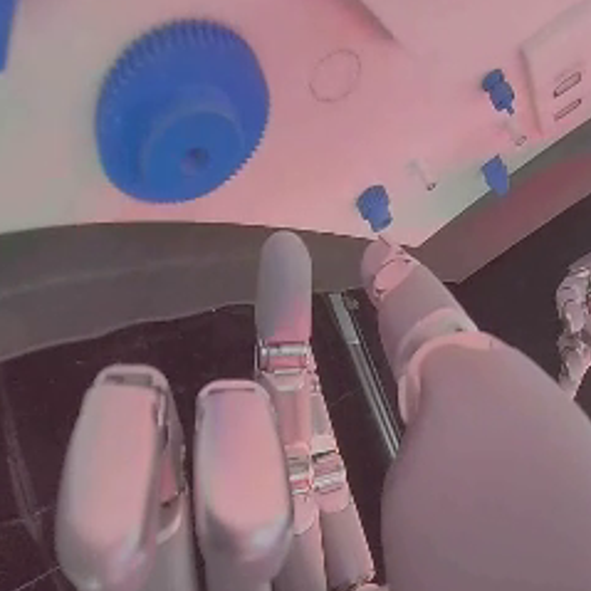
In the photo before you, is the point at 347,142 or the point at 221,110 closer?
the point at 221,110

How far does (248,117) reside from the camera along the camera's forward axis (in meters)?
0.124

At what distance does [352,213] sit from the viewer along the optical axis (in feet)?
0.828

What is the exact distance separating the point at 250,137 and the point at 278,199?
0.071 metres

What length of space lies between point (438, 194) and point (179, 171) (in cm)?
23.4

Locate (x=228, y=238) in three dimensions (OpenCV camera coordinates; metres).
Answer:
(-0.045, -0.031, 0.227)

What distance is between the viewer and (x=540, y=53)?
0.145 m

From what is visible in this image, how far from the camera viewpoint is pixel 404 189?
25.0 cm

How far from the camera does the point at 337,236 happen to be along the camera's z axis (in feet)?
0.929

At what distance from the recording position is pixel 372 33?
5.06 inches

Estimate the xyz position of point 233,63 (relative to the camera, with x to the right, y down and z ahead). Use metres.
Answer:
(-0.023, -0.064, 0.109)

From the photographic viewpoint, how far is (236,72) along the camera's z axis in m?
0.111

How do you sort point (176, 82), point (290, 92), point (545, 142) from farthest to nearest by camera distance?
point (545, 142)
point (290, 92)
point (176, 82)

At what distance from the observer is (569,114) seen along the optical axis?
21.1cm

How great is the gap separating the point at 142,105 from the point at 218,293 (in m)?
0.180

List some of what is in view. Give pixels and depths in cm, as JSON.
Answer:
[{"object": "gear", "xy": [181, 107], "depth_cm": 10.5}]

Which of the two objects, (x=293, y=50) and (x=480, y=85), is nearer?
(x=293, y=50)

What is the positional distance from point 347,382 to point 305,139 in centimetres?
76.4
